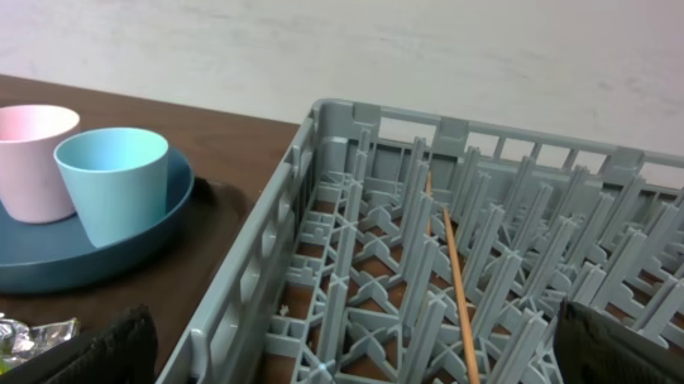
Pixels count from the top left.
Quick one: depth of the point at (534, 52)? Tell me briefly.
The camera is 524 millimeters from the point at (534, 52).
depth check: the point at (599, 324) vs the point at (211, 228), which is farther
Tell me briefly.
Probably the point at (211, 228).
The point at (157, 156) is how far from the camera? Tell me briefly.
326 millimeters.
